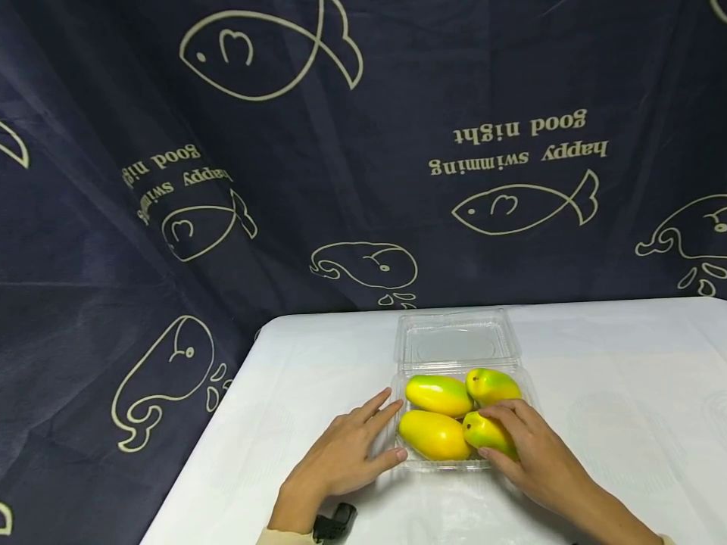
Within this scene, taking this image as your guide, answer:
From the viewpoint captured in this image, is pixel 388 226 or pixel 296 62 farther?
pixel 388 226

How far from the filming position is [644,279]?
638 mm

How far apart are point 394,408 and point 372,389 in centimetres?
11.8

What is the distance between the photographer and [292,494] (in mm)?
428

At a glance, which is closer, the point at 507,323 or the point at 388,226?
the point at 388,226

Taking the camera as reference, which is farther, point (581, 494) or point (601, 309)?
point (601, 309)

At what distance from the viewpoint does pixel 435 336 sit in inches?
28.15

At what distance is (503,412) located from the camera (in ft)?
1.39

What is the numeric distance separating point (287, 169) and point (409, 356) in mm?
437

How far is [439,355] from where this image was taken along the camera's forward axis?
2.224 ft

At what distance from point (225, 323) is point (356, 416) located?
0.40 metres

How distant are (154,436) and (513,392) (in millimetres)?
536

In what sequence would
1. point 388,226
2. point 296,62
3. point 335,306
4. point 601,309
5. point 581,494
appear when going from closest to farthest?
point 581,494 → point 296,62 → point 388,226 → point 601,309 → point 335,306

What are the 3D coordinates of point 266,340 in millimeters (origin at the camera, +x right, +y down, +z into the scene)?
(-214, 170, 822)

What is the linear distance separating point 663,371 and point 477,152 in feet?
1.69

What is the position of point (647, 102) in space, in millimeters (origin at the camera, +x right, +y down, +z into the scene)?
(374, -251, 426)

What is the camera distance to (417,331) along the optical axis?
2.417 ft

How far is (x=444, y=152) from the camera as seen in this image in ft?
1.63

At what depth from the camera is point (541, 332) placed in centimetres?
66.2

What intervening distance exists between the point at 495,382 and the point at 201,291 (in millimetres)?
550

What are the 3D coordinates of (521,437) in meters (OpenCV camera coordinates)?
(0.183, 0.214, 0.391)

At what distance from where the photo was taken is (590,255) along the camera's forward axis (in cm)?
60.5

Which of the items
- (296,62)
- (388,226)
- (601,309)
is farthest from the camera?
(601,309)
